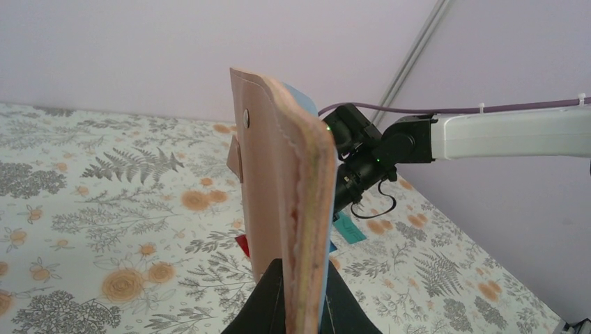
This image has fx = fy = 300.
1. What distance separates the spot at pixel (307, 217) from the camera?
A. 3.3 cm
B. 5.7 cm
B
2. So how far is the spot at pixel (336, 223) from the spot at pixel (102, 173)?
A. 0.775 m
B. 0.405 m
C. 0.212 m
B
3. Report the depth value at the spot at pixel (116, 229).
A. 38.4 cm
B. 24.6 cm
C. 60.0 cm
A
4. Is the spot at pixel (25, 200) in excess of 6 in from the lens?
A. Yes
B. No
A
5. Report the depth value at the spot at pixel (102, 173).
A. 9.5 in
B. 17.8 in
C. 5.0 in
B
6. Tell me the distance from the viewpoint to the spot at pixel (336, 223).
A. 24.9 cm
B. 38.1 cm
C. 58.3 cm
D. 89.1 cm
C
